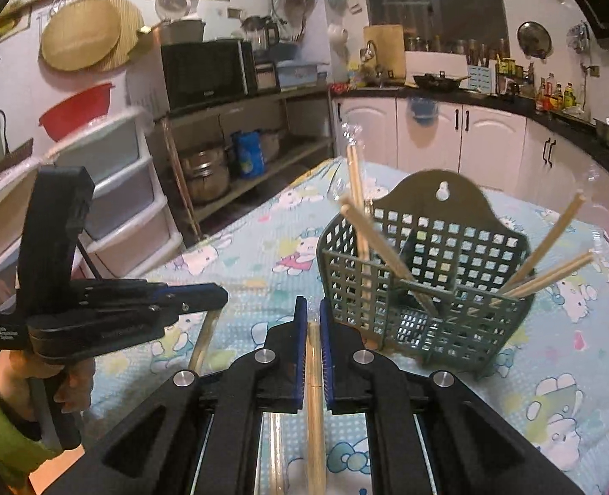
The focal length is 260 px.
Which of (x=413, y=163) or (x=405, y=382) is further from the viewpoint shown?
(x=413, y=163)

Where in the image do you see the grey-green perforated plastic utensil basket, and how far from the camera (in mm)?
[421,285], 175 mm

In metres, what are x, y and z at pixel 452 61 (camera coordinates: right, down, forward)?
(1.078, -1.366, 1.309)

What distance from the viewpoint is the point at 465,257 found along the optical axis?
21.9 centimetres

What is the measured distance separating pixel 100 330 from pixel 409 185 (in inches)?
9.70

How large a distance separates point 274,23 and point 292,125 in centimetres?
84.2

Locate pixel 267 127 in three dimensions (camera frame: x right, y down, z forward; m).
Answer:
(-0.255, -0.799, 1.596)

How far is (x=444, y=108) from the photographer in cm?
116.6

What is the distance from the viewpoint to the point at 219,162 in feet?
2.974

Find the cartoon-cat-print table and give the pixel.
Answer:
[577, 369]

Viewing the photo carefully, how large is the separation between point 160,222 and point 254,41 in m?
0.939

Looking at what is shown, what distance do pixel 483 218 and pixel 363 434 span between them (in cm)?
20.9

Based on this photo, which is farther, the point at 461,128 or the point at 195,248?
the point at 461,128

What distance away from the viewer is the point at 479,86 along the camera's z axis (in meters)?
1.278

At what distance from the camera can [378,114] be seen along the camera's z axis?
1.400 m

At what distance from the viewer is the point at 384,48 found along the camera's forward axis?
4.833ft

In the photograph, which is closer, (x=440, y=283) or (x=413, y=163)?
(x=440, y=283)

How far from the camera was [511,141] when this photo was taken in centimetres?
103.0

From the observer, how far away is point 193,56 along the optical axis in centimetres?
67.1
